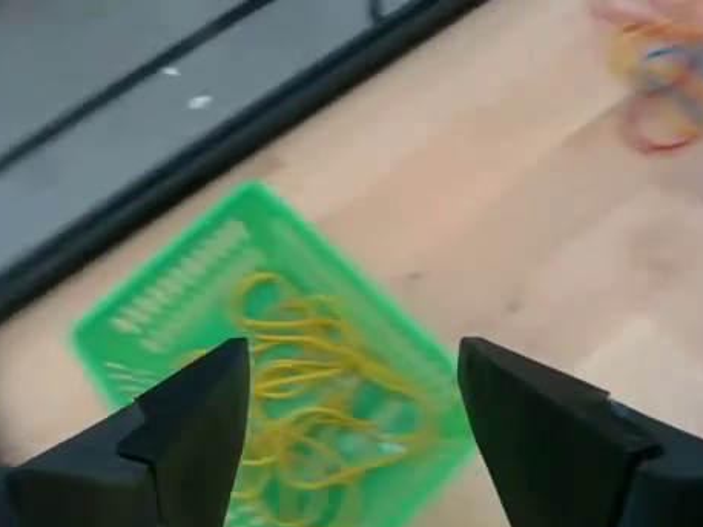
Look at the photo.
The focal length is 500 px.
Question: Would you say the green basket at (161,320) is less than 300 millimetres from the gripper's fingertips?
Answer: yes

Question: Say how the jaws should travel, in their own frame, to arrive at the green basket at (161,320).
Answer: left: 84 millimetres / down: 48 millimetres / forward: 130 millimetres

